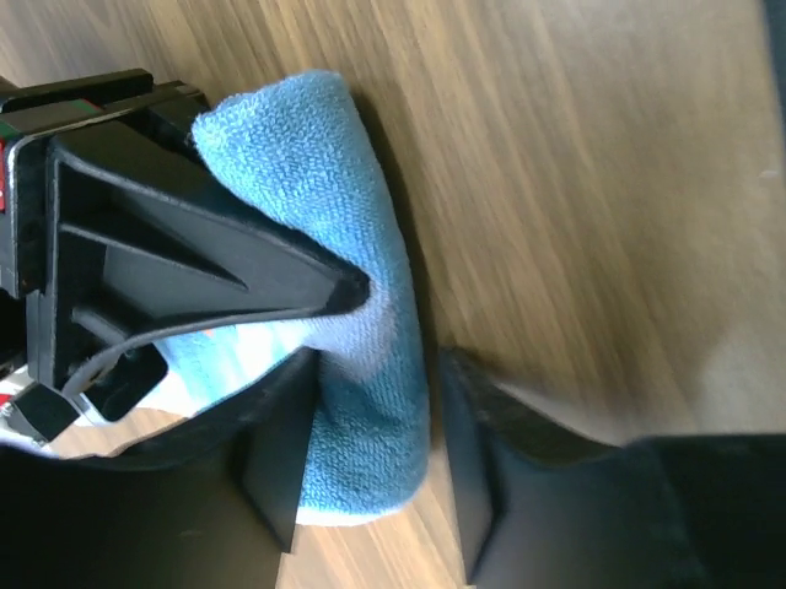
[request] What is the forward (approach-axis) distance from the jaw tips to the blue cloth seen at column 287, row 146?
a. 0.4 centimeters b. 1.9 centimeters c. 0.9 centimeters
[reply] b
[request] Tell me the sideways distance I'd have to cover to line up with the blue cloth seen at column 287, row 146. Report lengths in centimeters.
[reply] left by 2.0 centimeters
